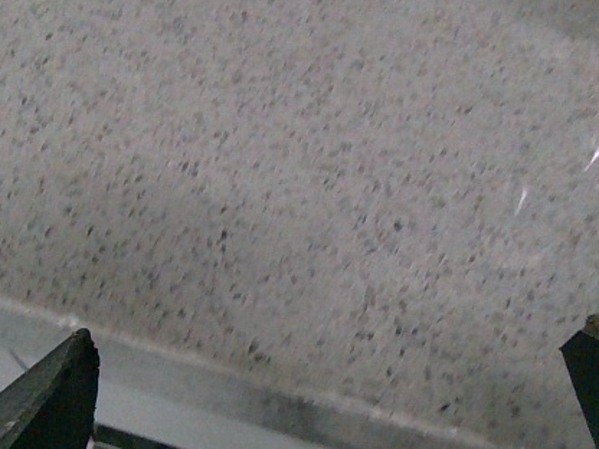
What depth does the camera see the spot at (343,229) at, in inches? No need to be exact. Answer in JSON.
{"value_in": 7}
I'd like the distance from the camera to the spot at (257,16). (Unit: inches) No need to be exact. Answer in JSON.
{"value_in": 9}
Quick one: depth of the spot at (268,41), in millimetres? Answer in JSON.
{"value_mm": 222}
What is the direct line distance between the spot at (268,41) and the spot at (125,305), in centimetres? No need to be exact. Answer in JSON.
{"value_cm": 12}
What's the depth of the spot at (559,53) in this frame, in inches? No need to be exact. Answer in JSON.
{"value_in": 9}
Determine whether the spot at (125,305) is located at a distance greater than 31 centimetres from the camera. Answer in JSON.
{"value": false}
